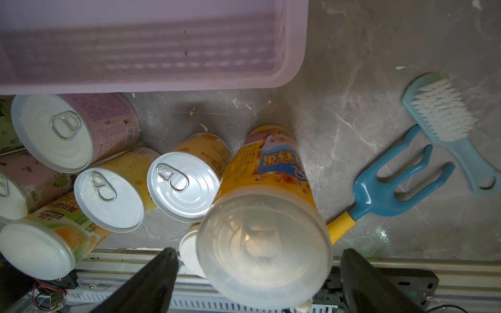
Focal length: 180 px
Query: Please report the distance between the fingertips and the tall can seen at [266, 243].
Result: roughly 21 mm
